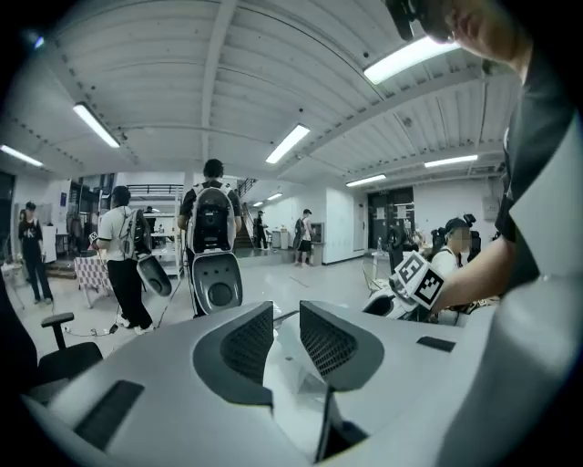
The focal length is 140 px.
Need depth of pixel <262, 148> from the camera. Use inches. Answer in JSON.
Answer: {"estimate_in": 108.7}
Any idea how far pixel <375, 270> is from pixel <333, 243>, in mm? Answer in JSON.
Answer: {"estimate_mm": 2361}
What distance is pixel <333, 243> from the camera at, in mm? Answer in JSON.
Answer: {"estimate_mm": 4231}
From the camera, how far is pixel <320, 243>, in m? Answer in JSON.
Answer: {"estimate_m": 4.125}
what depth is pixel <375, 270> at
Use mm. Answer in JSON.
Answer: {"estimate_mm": 1885}
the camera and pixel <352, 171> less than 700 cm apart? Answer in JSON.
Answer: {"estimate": true}
